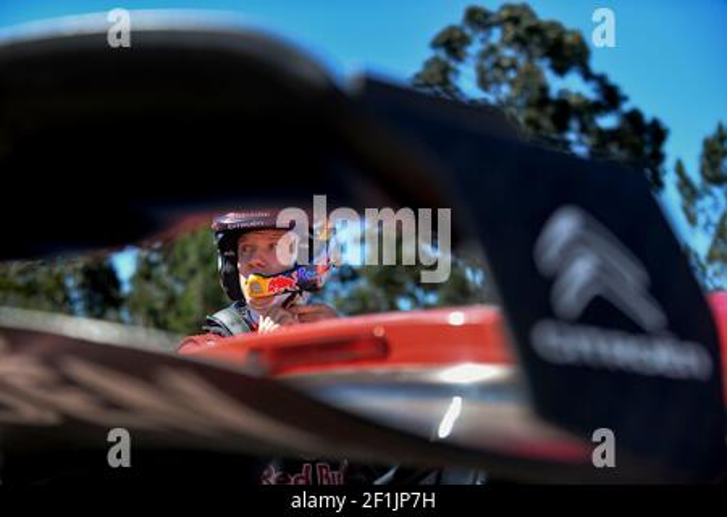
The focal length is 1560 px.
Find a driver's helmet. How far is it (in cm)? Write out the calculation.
Location: (268, 281)
Edges: (215, 243), (327, 273)
Size in the image = √((327 − 215)² + (273 − 243)²) = 116 px
True size ≈ 31.0 cm
Depth = focal length × true size / size in the image = 1560 × 31.0 / 116 = 416.9 cm
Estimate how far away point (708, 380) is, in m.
2.349
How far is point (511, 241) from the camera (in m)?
2.205
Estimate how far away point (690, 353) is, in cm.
234.2
